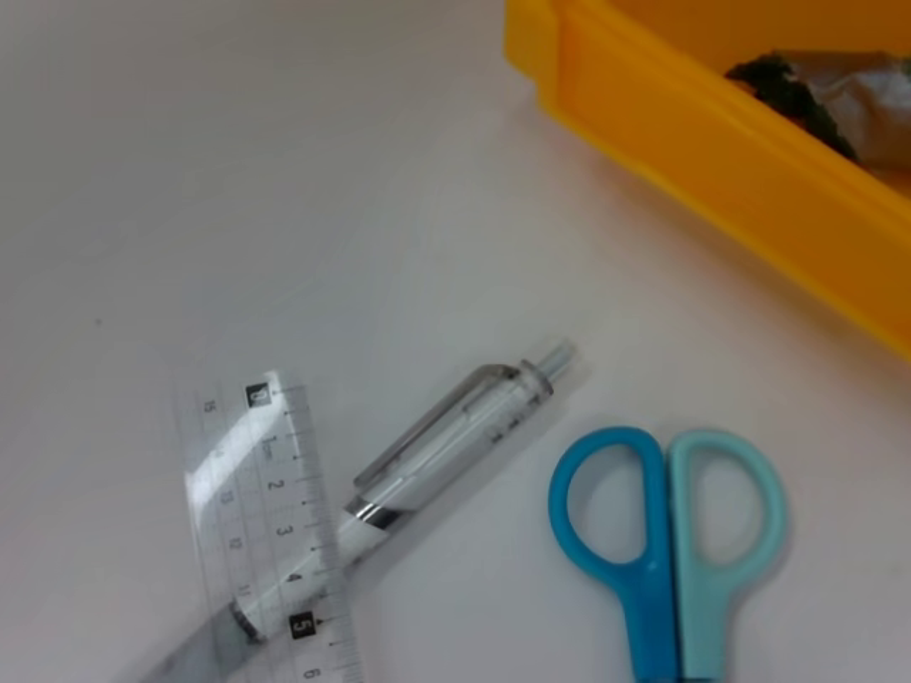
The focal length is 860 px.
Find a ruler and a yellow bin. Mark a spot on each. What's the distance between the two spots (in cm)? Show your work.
Ruler: at (261, 512), depth: about 19.2 cm
Yellow bin: at (628, 71), depth: about 16.8 cm
Offset in the image plane: about 11.9 cm
Depth offset = 19.2 - 16.8 = 2.4 cm
Straight-line distance = sqrt(offset in the image plane^2 + depth offset^2) = sqrt(11.9^2 + 2.4^2) = 12.1 cm
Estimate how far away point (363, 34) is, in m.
0.231
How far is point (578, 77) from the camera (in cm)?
17.9
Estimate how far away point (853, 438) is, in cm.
20.3
